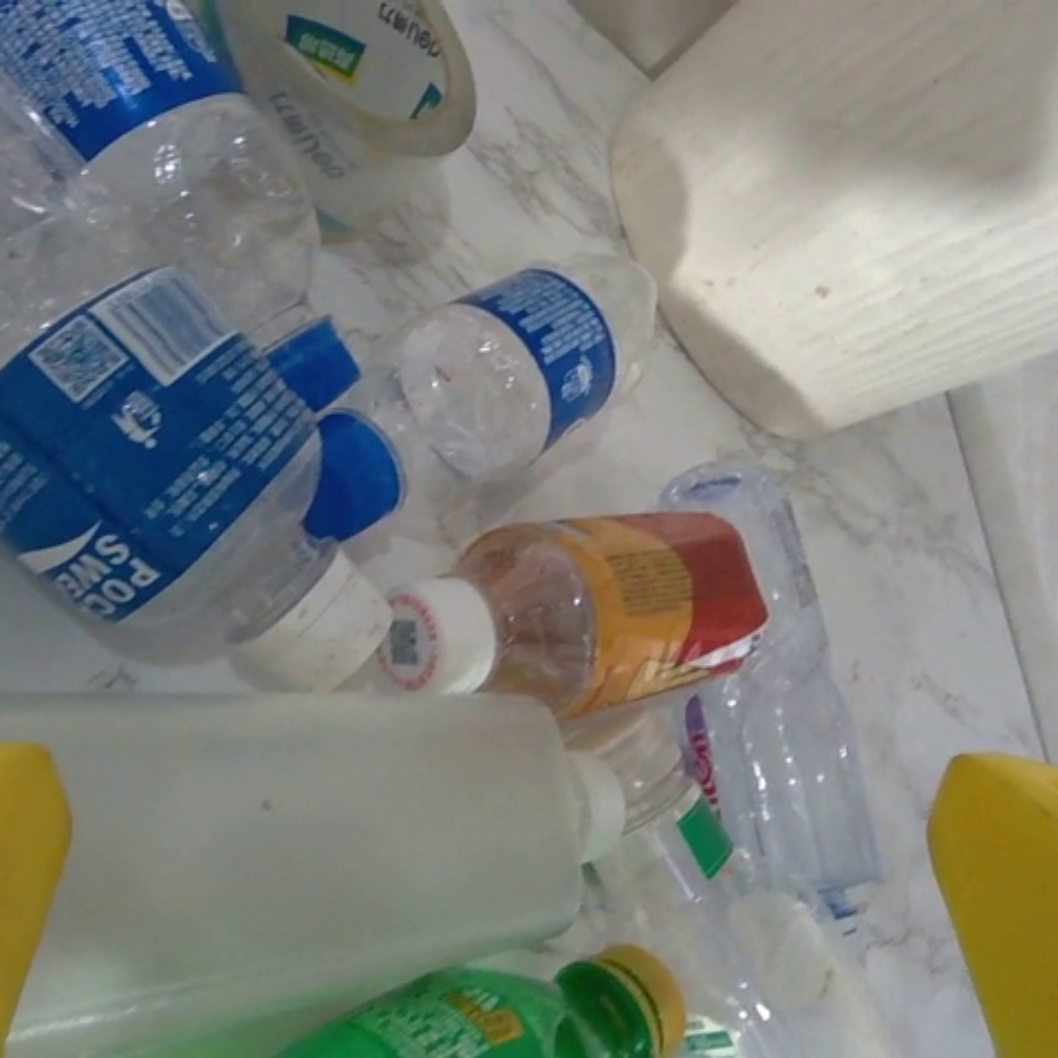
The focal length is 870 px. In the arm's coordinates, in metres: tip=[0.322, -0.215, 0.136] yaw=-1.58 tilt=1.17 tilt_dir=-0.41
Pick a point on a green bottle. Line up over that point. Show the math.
Green bottle: at (611, 1003)
Going straight down, the gripper lands at: (211, 850)
Gap right in the picture ≈ 0.119 m
Gap up in the picture ≈ -0.022 m
Picture right, in the arm's axes = (cos(yaw), sin(yaw)) = (cos(-1.58), sin(-1.58)) = (-0.009, -1.000)
Picture up, in the arm's axes = (-sin(yaw), cos(yaw)) = (1.000, -0.009)
Move = gap right × picture right + gap up × picture up = 0.119 × (-0.009, -1.000) + (-0.022) × (1.000, -0.009) = (-0.023, -0.119) m
Target = tip + move = (0.322, -0.215) + (-0.023, -0.119) = (0.299, -0.334) m
Length of the move = √((-0.023)² + (-0.119)²) = 0.121 m
Lined up before the move (within 0.02 m)? 0.121 ≥ 0.02, so no
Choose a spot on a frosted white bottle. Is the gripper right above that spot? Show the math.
Frosted white bottle: at (278, 854)
Going straight down, the gripper lands at: (211, 850)
Gap right in the picture ≈ 0.012 m
Gap up in the picture ≈ 0.000 m
Picture right, in the arm's axes = (cos(yaw), sin(yaw)) = (cos(-1.58), sin(-1.58)) = (-0.009, -1.000)
Picture up, in the arm's axes = (-sin(yaw), cos(yaw)) = (1.000, -0.009)
Move = gap right × picture right + gap up × picture up = 0.012 × (-0.009, -1.000) + 0.000 × (1.000, -0.009) = (0.000, -0.012) m
Target = tip + move = (0.322, -0.215) + (0.000, -0.012) = (0.322, -0.227) m
Length of the move = √(0.000² + (-0.012)²) = 0.012 m
Lined up (within 0.02 m)? 0.012 < 0.02, so yes
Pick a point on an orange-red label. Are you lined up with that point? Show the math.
Orange-red label: at (679, 607)
Going straight down, the gripper lands at: (211, 850)
Gap right in the picture ≈ 0.130 m
Gap up in the picture ≈ 0.080 m
Picture right, in the arm's axes = (cos(yaw), sin(yaw)) = (cos(-1.58), sin(-1.58)) = (-0.009, -1.000)
Picture up, in the arm's axes = (-sin(yaw), cos(yaw)) = (1.000, -0.009)
Move = gap right × picture right + gap up × picture up = 0.130 × (-0.009, -1.000) + 0.080 × (1.000, -0.009) = (0.079, -0.131) m
Target = tip + move = (0.322, -0.215) + (0.079, -0.131) = (0.401, -0.346) m
Length of the move = √(0.079² + (-0.131)²) = 0.153 m
Lined up (within 0.02 m)? 0.153 ≥ 0.02, so no
